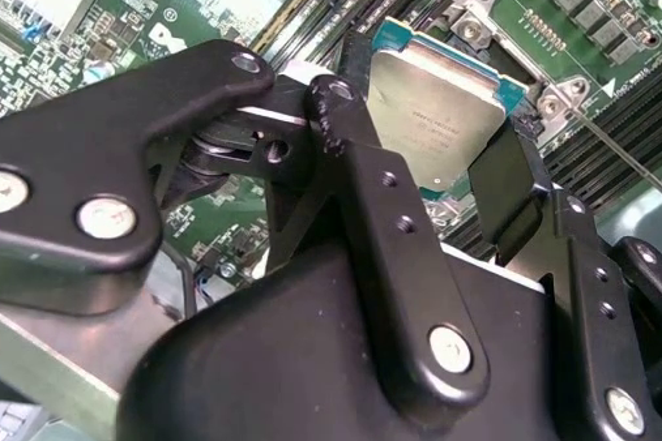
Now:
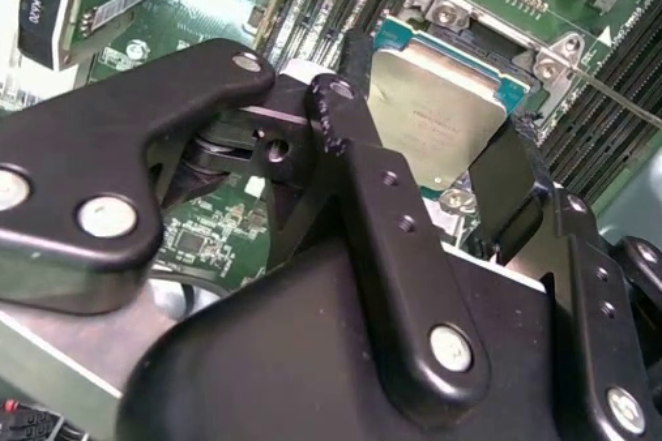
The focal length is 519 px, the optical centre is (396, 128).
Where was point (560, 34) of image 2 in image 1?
[570, 75]
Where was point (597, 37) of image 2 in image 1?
[602, 86]
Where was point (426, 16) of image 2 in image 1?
[451, 27]
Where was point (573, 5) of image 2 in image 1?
[588, 51]
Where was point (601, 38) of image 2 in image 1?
[605, 88]
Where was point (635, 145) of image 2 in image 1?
[609, 195]
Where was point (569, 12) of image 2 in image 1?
[583, 56]
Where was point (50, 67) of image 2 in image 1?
out of view
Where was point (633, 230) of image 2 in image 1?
hidden
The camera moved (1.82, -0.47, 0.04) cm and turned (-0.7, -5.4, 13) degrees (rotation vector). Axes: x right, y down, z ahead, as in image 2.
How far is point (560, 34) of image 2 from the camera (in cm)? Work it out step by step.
Match in image 1: (570, 75)
Lens distortion: small
Corrected for the turn = (570, 75) rotated by (0.7, 5.4, -13) degrees = (608, 22)
Disparity in x = 608 - 560 = 48 px
Pixels from centre = 608 - 396 = 212 px
Depth = (focal length * move right - pixels from centre * move ahead) / disparity = (519 * 1.82 - 212 * 0.04) / 48 = (944.58 - 8.48) / 48 = 936.1 / 48 = 19.5 cm
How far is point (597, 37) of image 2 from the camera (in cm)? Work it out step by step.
Match in image 1: (602, 86)
Lens distortion: small
Corrected for the turn = (602, 86) rotated by (0.7, 5.4, -13) degrees = (645, 25)
Disparity in x = 645 - 597 = 48 px
Pixels from centre = 645 - 396 = 249 px
Depth = (focal length * move right - pixels from centre * move ahead) / disparity = (519 * 1.82 - 249 * 0.04) / 48 = (944.58 - 9.96) / 48 = 934.62 / 48 = 19.5 cm
